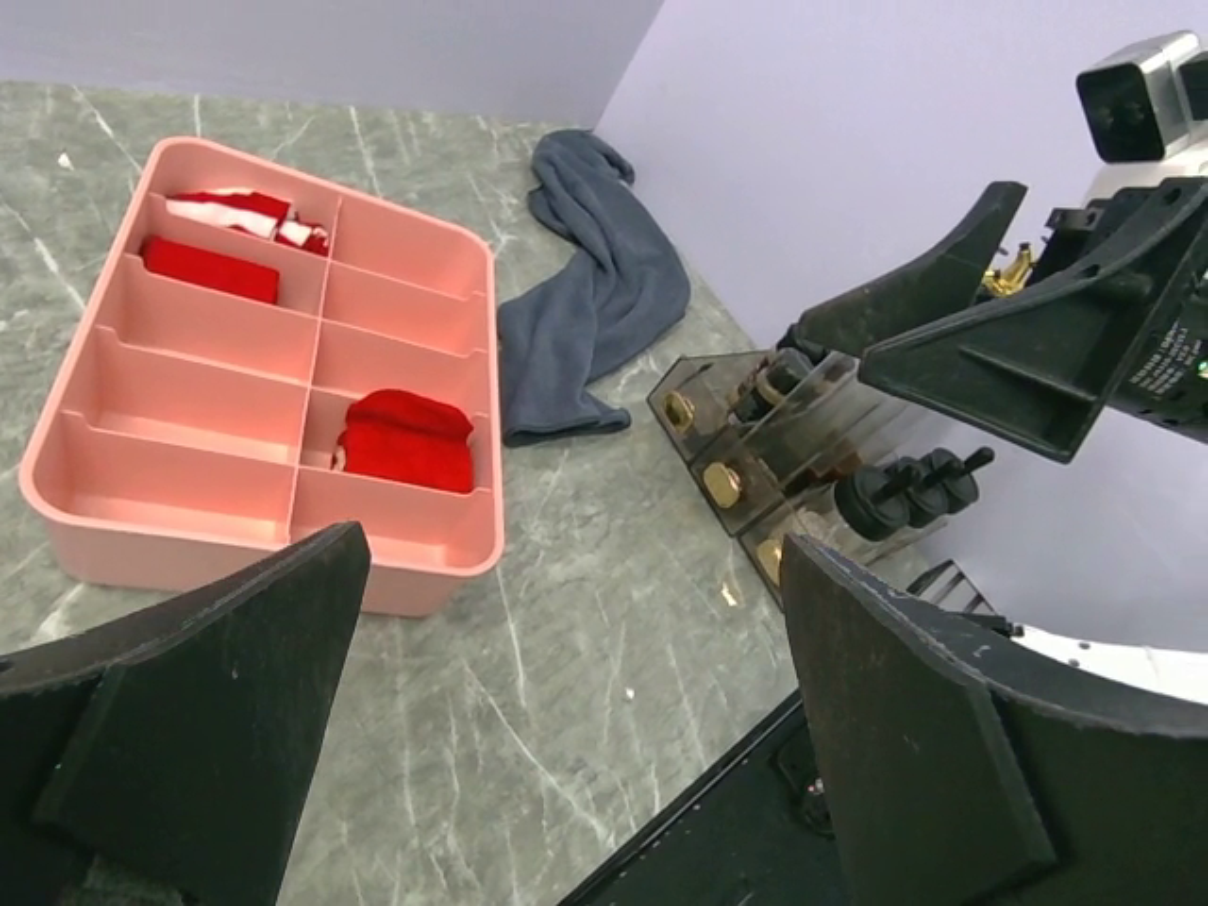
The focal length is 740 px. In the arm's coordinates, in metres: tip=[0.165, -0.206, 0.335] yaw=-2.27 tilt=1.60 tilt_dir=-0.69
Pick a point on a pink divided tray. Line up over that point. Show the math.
Pink divided tray: at (178, 461)
Where the gripper would land: (273, 864)
Offset right in the image ≈ -0.112 m
Offset up in the image ≈ 0.172 m
Image right, in the arm's axes = (cos(yaw), sin(yaw)) = (cos(-2.27), sin(-2.27)) = (-0.644, -0.765)
Image up, in the arm's axes = (-sin(yaw), cos(yaw)) = (0.765, -0.644)
Move = offset right * image right + offset up * image up = -0.112 * (-0.644, -0.765) + 0.172 * (0.765, -0.644) = (0.204, -0.025) m
Goal = tip + move = (0.165, -0.206) + (0.204, -0.025) = (0.369, -0.231) m
Distance to move = sqrt(0.204^2 + (-0.025)^2) = 0.206 m
Lined up already (within 0.02 m)? 0.206 >= 0.02, so no
